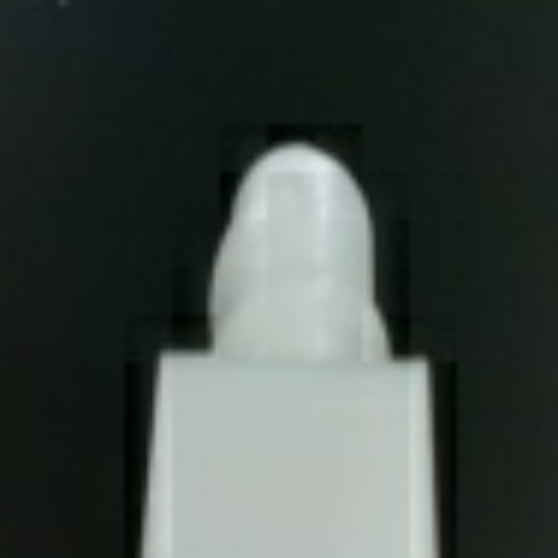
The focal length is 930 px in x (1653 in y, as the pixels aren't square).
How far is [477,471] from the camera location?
5.29 inches

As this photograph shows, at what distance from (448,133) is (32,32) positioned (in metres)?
0.076

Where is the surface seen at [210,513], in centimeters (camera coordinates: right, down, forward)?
(-0.7, 1.3, 9.4)

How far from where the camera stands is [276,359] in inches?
4.02

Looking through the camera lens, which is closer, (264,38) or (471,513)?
(471,513)

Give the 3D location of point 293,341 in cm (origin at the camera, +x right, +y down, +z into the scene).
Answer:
(0.2, 0.4, 10.9)

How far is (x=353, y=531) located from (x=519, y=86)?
0.087 metres

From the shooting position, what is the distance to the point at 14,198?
0.515ft

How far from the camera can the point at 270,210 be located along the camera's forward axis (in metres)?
0.120

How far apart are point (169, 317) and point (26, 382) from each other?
22mm

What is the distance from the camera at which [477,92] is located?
0.543 feet

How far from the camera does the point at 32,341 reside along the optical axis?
0.476ft

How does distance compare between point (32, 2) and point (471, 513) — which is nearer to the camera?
point (471, 513)

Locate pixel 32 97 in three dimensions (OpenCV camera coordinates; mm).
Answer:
(-43, -18, 166)

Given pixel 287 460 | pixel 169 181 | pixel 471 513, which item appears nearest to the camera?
pixel 287 460

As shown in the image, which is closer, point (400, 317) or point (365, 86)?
point (400, 317)

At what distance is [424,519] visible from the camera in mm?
94

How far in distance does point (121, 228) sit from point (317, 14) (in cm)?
4.5

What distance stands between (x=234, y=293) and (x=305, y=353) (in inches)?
0.49

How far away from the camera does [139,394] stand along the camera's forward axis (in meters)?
0.141

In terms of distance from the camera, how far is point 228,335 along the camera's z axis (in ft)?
0.371

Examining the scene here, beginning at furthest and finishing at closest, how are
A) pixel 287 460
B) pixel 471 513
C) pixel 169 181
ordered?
pixel 169 181 → pixel 471 513 → pixel 287 460
